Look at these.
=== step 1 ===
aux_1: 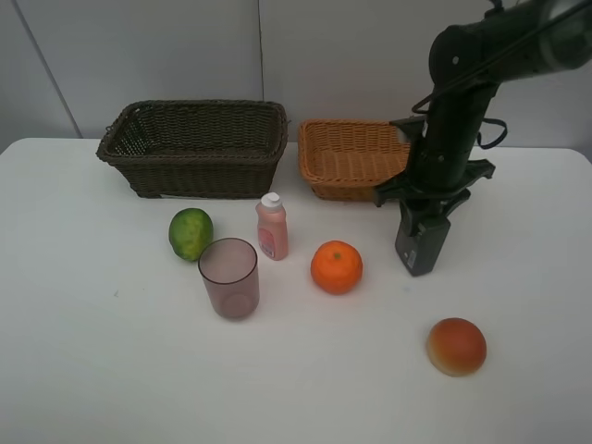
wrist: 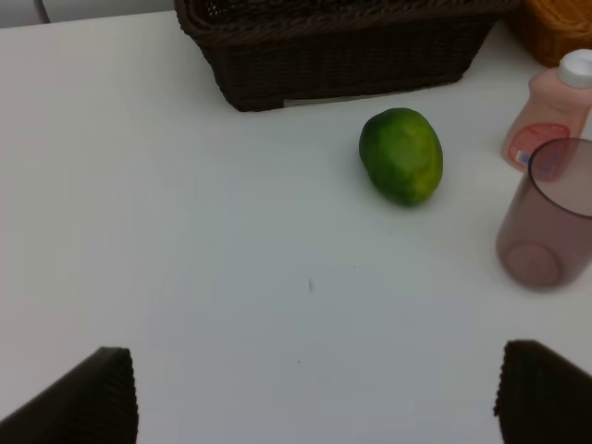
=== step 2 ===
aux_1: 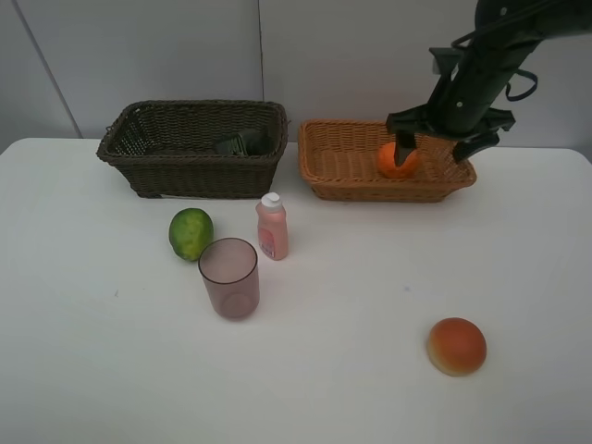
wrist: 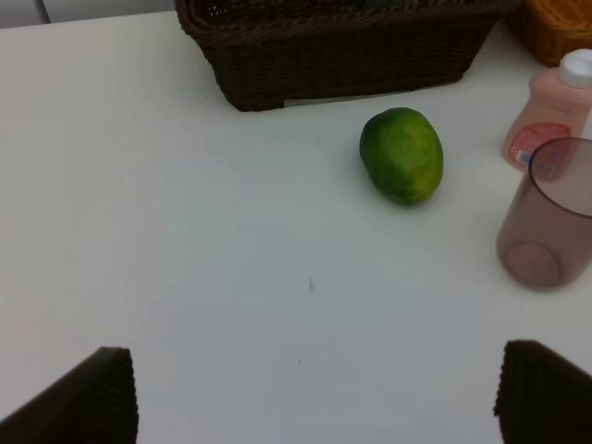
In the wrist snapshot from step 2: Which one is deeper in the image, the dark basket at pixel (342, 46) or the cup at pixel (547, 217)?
The dark basket is more distant.

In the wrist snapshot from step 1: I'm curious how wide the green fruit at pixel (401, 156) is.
Just about 2.5 inches.

